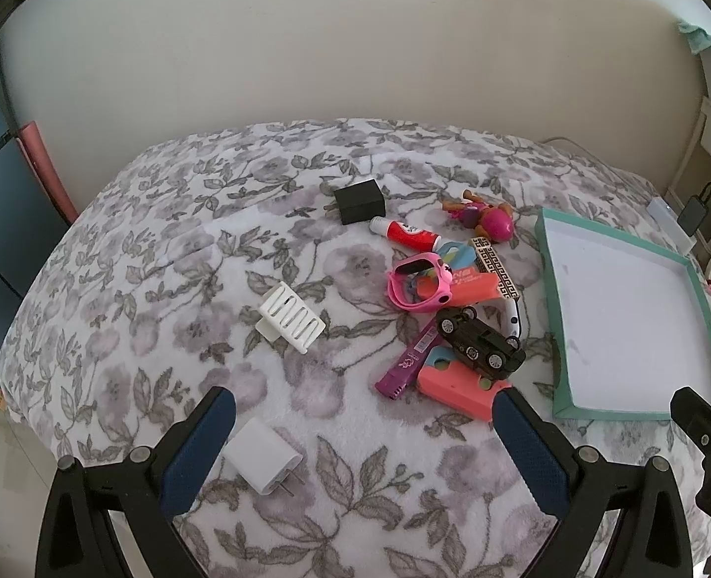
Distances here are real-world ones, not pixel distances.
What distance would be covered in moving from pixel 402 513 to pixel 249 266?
277 mm

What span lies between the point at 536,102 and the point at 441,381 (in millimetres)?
559

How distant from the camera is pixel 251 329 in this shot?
268 mm

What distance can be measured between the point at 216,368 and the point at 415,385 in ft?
0.570

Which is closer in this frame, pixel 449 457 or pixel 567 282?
pixel 449 457

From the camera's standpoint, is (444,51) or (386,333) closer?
(386,333)

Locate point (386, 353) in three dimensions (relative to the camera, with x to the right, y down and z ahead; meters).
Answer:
(0.026, 0.053, 0.246)

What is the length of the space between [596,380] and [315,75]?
66.2cm

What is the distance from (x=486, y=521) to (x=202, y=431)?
0.661ft

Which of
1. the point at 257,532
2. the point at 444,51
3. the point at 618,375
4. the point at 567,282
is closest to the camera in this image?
the point at 257,532

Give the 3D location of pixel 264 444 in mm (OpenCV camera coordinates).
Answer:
(-64, 106, 183)

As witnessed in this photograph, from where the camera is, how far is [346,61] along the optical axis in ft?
1.528

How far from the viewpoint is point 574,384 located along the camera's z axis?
0.206 metres

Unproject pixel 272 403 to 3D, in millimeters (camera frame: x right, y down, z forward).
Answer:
(-67, 92, 226)

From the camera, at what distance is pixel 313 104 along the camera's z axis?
548 millimetres

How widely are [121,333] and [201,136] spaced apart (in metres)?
0.534

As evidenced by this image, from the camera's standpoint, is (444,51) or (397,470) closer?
(397,470)

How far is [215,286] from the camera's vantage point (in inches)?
11.99

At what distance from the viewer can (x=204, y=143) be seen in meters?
0.561

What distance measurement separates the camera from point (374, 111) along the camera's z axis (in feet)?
1.756

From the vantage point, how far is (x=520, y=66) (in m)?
0.385

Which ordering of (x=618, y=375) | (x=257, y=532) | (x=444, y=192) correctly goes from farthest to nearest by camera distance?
(x=444, y=192), (x=618, y=375), (x=257, y=532)

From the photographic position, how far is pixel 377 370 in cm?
23.8
